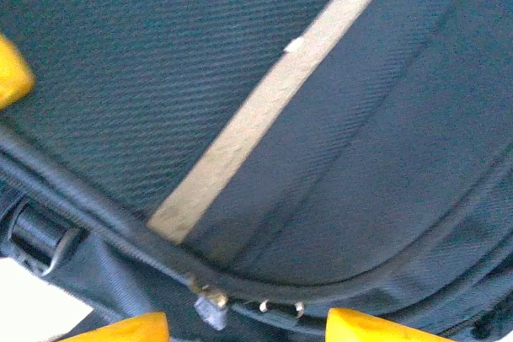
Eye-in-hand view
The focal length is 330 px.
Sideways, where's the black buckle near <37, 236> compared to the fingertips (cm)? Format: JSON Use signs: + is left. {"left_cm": 10.3}
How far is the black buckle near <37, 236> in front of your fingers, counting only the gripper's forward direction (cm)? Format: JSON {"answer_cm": 6.9}
